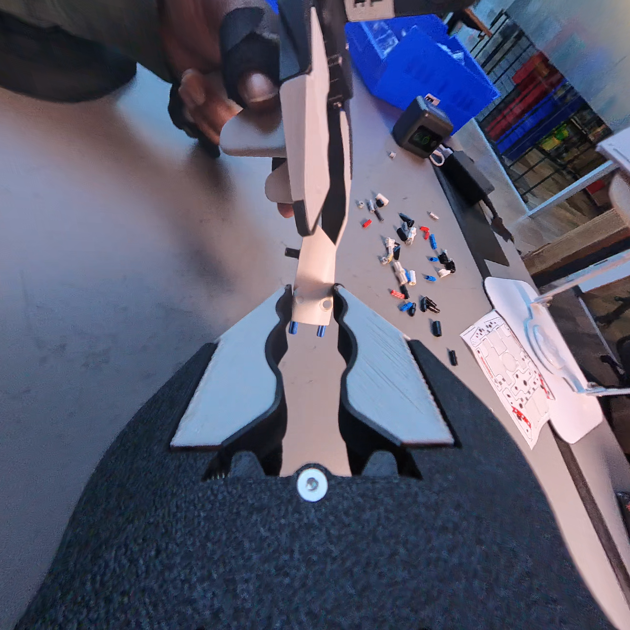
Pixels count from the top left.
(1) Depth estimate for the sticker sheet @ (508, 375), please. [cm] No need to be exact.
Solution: Roughly 31 centimeters from the viewpoint.
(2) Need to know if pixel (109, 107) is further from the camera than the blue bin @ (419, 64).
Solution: No.
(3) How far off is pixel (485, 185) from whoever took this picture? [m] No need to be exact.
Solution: Pixel (485, 185) sits about 0.49 meters away.
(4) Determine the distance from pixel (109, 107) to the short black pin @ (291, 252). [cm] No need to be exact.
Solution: About 19 centimeters apart.
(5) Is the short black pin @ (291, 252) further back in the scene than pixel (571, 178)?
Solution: No.
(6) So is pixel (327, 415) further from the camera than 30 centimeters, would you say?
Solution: No.
